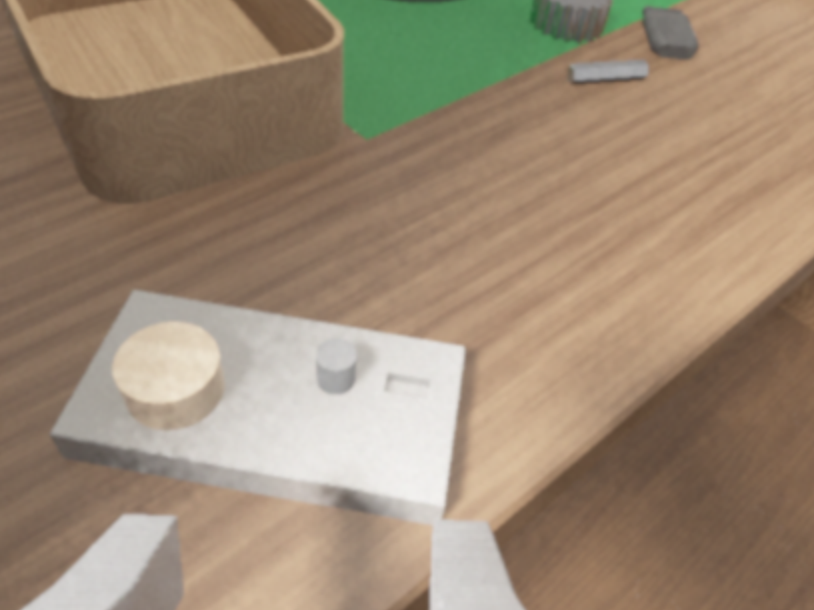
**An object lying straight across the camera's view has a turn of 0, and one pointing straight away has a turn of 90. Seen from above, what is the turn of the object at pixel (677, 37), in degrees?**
86

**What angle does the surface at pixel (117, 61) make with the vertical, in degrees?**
90

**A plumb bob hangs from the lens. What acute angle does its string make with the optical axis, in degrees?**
42

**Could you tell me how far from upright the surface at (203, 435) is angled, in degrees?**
89

